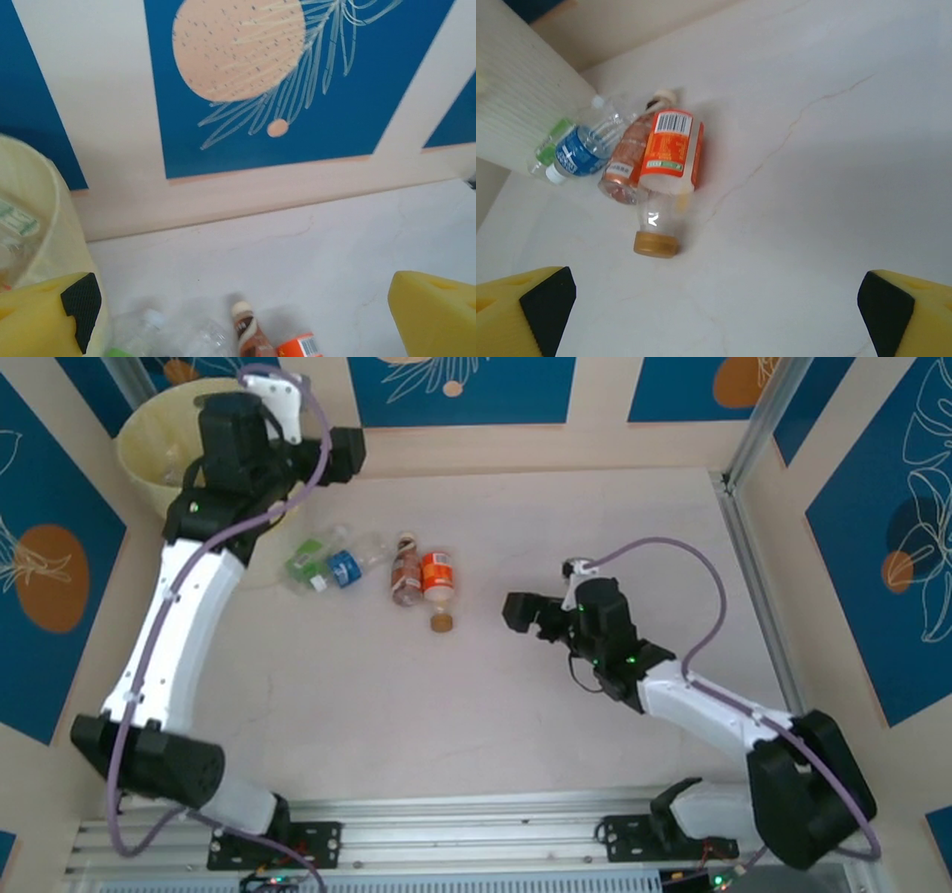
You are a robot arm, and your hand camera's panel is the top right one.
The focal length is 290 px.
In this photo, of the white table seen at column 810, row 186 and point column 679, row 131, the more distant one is point column 679, row 131.
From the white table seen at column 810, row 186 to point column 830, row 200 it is 0.9 inches.
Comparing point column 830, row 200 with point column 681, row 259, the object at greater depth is point column 681, row 259.
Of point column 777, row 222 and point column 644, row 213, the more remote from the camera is point column 644, row 213.
